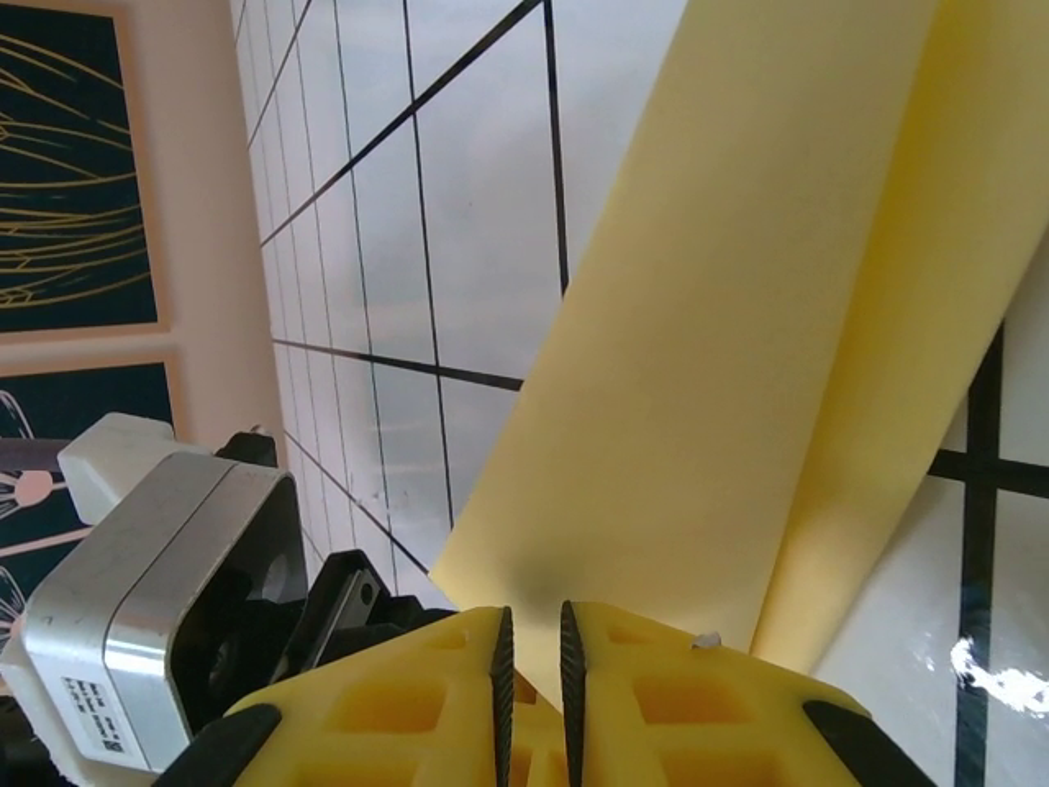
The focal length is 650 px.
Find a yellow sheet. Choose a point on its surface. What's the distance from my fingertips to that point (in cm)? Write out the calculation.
Where the fingertips would meet: at (538, 639), depth ≈ 9.3 cm
Yellow sheet: at (962, 212), depth ≈ 8.1 cm
Ahead = object depth − fingertip depth = 8.1 − 9.3 = -1.2 cm
Right of the fingertips ≈ 5.3 cm
Down from the fingertips ≈ -5.8 cm
Total distance = √(ahead² + right² + down²) = √((-1.2)² + 5.3² + (-5.8)²) = 7.9 cm
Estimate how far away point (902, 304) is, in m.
0.089
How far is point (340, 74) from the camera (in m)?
0.325
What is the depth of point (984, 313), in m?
0.080
